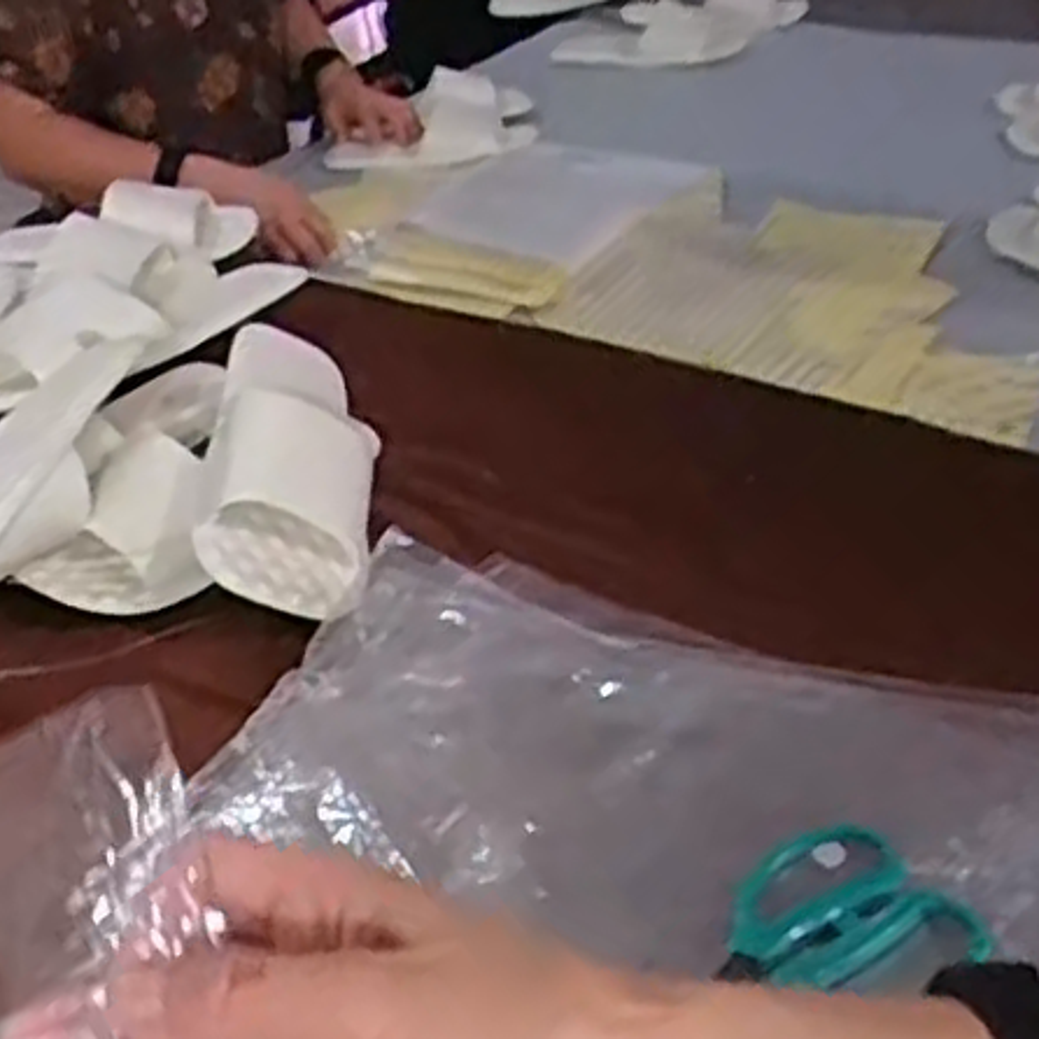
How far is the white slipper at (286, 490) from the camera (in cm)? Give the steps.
Edges: (313, 345), (271, 608)
Real span across the line of sight ≈ 15.2 cm
Span in pixels = √((313 - 271)² + (608 - 345)²) = 266 px
Focal length ≈ 1400 px
Depth = focal length · real span / span in pixels = 1400 · 15.2 / 266 = 80.0 cm
